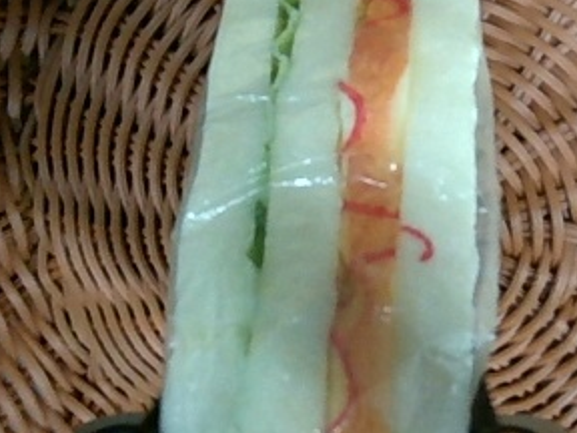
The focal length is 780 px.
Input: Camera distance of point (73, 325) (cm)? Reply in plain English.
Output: It's about 23.6 centimetres away.
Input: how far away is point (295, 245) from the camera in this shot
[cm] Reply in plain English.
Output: Around 13.0 centimetres.
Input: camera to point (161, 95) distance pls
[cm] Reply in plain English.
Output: It's 20.7 centimetres away.
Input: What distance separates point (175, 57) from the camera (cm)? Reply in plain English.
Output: Somewhere near 20.2 centimetres.
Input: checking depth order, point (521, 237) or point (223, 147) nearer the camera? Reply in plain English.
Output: The closer one is point (223, 147).
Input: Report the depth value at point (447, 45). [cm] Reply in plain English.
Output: Approximately 13.6 centimetres.
